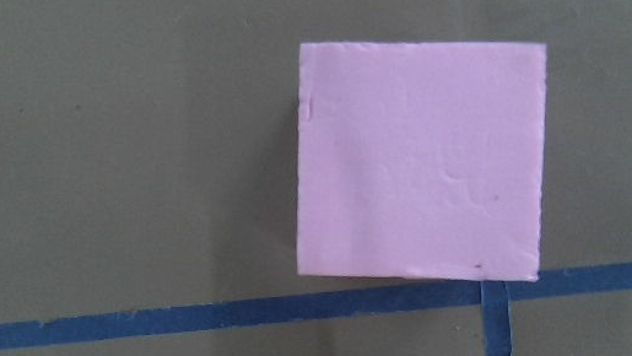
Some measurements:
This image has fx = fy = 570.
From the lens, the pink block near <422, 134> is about 14.4 cm away.
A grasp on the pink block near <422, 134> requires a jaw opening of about 6.1 cm.
